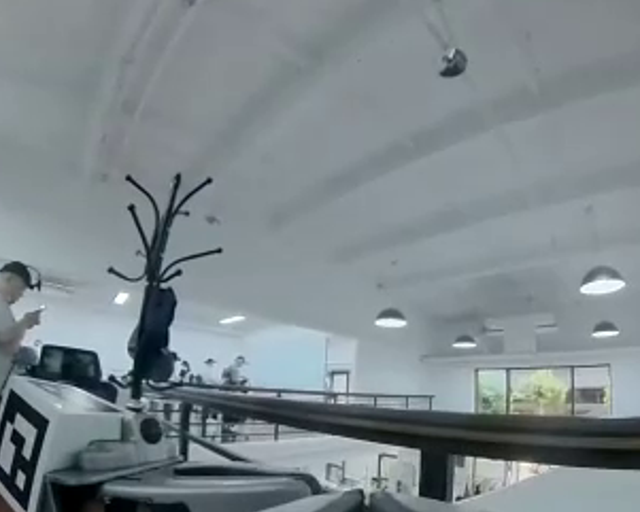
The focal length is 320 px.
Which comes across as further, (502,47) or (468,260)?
(468,260)

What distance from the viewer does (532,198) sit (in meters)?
4.477

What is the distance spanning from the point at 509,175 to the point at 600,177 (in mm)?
1345

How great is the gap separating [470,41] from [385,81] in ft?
3.280

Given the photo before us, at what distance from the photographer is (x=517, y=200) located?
15.189ft

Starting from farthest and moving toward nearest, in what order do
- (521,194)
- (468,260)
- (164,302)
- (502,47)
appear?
(468,260) > (521,194) > (502,47) > (164,302)

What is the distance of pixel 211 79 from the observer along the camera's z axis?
3.664m

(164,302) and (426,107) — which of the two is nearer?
(164,302)

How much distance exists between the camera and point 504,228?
16.943 feet

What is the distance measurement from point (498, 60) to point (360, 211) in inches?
129.99

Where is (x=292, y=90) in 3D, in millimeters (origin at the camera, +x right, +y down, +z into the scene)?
(-345, -1952, 3757)

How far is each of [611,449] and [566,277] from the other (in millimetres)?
7264

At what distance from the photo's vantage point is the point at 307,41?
10.398 ft

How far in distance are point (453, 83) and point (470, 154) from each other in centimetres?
113.4

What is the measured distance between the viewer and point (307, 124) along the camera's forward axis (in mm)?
4244

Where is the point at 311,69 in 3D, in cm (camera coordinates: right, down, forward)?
(-12.5, -206.4, 347.1)

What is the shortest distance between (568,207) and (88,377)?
6121 millimetres

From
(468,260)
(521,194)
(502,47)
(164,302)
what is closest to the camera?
(164,302)

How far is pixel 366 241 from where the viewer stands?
6.575 metres

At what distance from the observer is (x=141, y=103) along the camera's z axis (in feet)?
11.792

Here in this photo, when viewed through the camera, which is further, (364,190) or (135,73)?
(364,190)

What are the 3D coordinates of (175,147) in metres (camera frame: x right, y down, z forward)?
(-2.113, -1.639, 4.678)

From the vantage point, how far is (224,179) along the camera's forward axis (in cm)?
537.3
